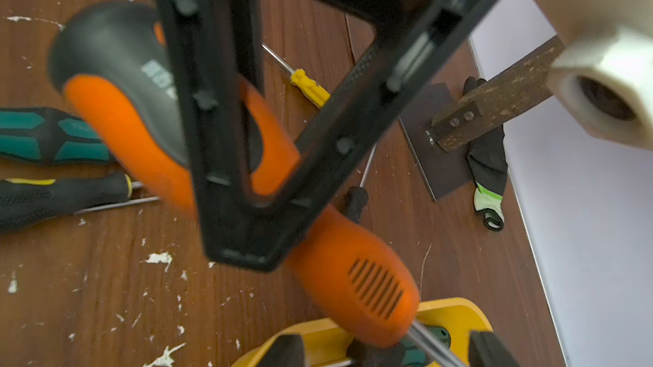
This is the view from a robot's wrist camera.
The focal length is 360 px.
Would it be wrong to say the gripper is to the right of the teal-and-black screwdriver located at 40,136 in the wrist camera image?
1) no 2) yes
1
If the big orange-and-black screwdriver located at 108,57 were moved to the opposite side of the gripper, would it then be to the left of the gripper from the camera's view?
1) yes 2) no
2
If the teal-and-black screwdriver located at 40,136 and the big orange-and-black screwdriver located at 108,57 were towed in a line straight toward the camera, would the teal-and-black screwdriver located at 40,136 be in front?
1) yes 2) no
2
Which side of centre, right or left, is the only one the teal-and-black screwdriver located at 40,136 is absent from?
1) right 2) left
1
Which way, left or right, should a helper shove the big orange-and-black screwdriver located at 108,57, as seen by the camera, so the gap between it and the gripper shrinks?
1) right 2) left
1
